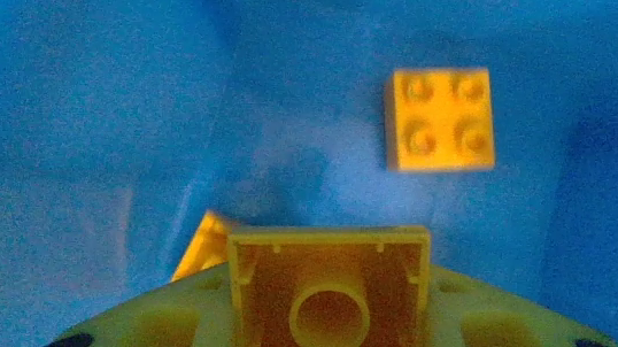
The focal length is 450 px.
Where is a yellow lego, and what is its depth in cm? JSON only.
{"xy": [437, 108], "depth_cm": 14.3}
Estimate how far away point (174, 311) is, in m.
0.070
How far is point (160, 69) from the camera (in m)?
0.108
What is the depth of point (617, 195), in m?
0.132
